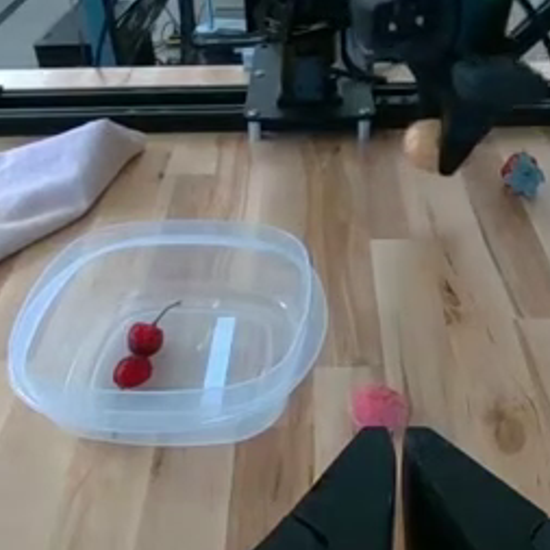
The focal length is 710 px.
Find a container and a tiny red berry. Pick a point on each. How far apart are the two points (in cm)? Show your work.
Container: at (225, 268), depth ≈ 51.8 cm
Tiny red berry: at (133, 368), depth ≈ 42.5 cm
Offset across the image ≈ 8.0 cm
Depth offset = 51.8 - 42.5 = 9.3 cm
Distance = √(offset across the image² + depth offset²) = √(8.0² + 9.3²) = 12.3 cm
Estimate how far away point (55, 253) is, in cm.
53.4
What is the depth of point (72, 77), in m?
0.784
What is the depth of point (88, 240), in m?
0.514
